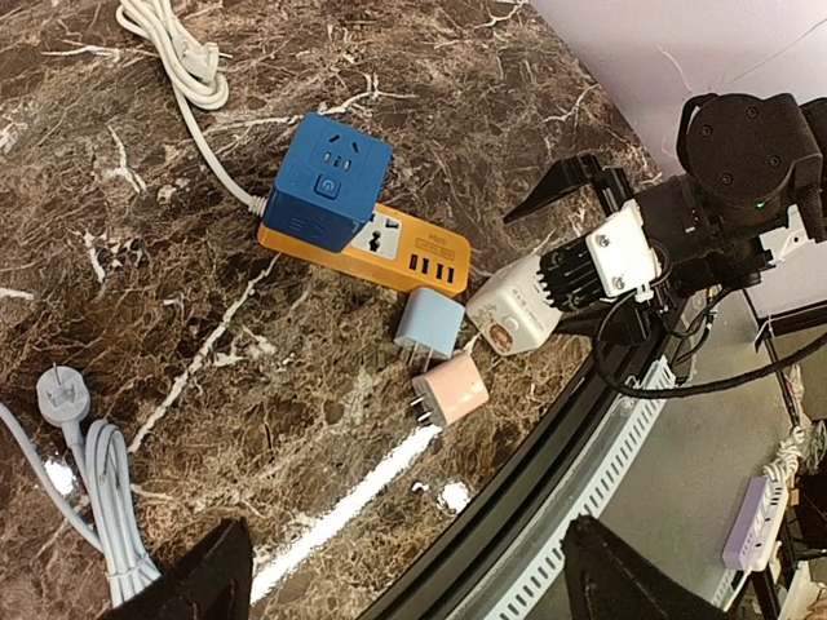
Q1. Reading across the image the way English is read, which one comes later, the blue cube plug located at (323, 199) or the pink adapter?
1: the blue cube plug 2: the pink adapter
A1. 2: the pink adapter

Q2. To wedge a folded napkin into the gap between the blue cube plug and the pink adapter, which side of the pink adapter should it go against, from the camera's view: left or right?
1: left 2: right
A2. 1: left

Q3. Which of the blue cube plug or the pink adapter would a wiper moving downward from the image's top border reach sooner?
1: the pink adapter 2: the blue cube plug
A3. 2: the blue cube plug

